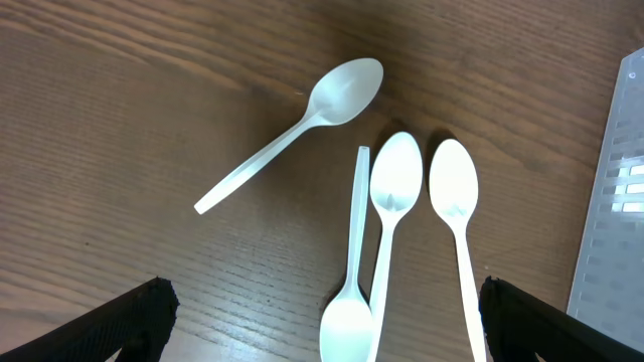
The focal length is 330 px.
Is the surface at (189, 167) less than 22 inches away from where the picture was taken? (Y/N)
Y
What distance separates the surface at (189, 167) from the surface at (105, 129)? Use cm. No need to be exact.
Straight line: 7 centimeters.
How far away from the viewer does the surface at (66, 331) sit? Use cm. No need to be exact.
Roughly 6 centimeters from the viewpoint.
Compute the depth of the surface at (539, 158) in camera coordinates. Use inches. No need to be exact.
That's 10 inches.
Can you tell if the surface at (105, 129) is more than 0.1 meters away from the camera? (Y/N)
Y
